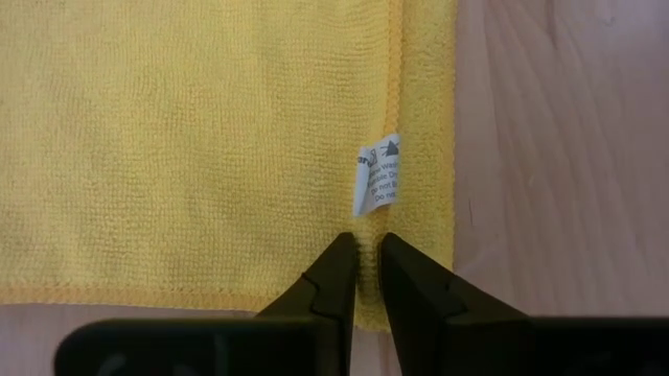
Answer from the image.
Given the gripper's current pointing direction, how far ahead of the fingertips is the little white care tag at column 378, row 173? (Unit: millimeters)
Around 11mm forward.
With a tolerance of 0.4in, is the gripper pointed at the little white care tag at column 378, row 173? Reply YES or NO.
NO.
